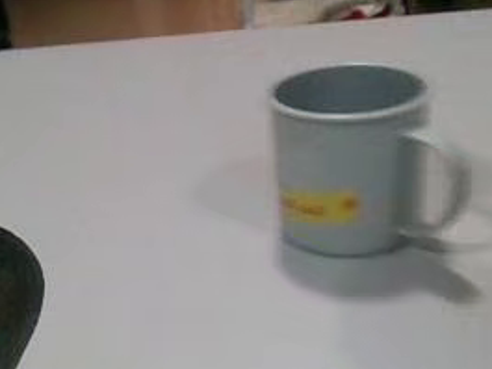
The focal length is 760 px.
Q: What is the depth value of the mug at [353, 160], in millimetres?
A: It's 348mm away.
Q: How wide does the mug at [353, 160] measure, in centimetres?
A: It measures about 8.1cm.
